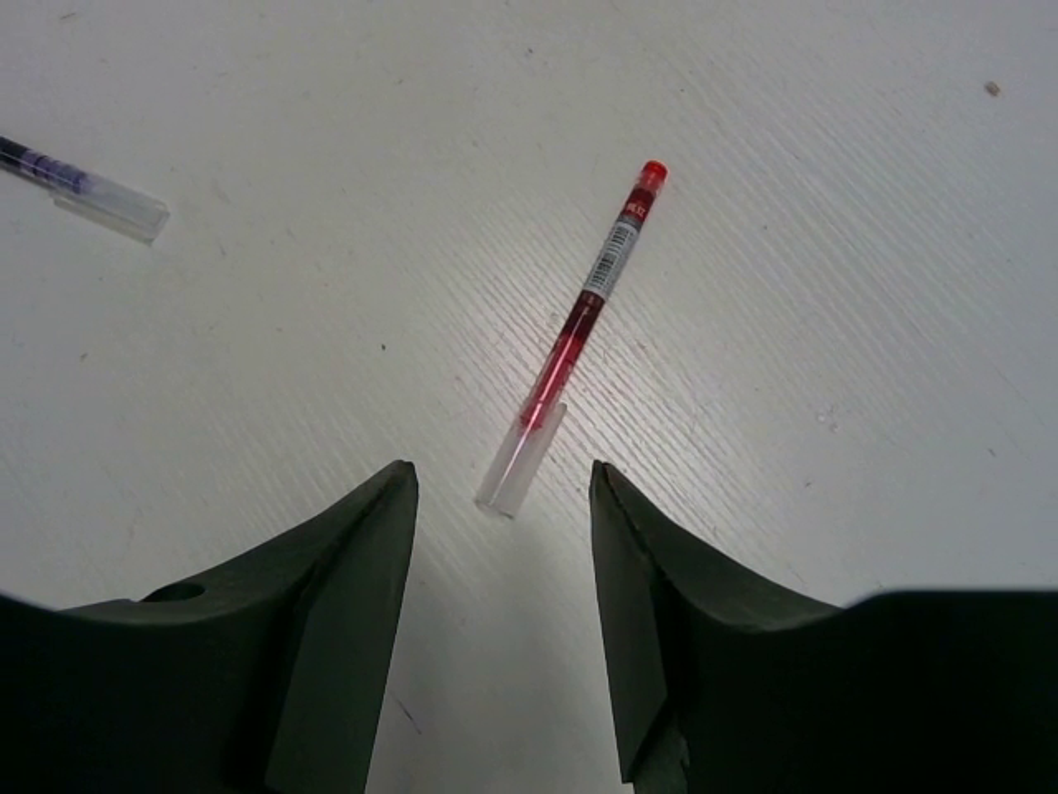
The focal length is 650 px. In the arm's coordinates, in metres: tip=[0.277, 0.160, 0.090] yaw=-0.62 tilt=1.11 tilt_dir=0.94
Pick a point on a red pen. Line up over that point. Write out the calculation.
Red pen: pixel (519, 455)
Spot straight below the gripper: (507, 504)
Gap right in the image: about 0.004 m
Gap up in the image: about 0.017 m
Image right, in the arm's axes = (cos(yaw), sin(yaw)) = (cos(-0.62), sin(-0.62)) = (0.814, -0.581)
Image up, in the arm's axes = (-sin(yaw), cos(yaw)) = (0.581, 0.814)
Move = gap right * image right + gap up * image up = 0.004 * (0.814, -0.581) + 0.017 * (0.581, 0.814) = (0.013, 0.012) m
New position = tip + move = (0.277, 0.160) + (0.013, 0.012) = (0.290, 0.172) m
Length of the move = sqrt(0.013^2 + 0.012^2) = 0.018 m
Lined up before the move (within 0.02 m)? 0.018 < 0.02, so yes
